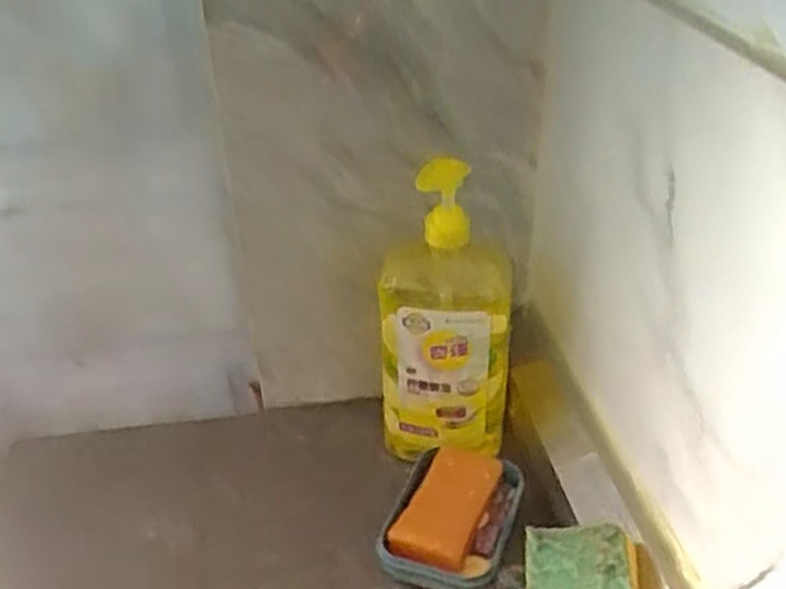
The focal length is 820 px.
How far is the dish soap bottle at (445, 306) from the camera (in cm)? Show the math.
Edges: (441, 155), (441, 446)
True span ≈ 24.6 cm
Span in the image = 446 - 155 = 291 px
Distance from the camera = focal length * true span / span in the image = 820 * 24.6 / 291 = 69.3 cm
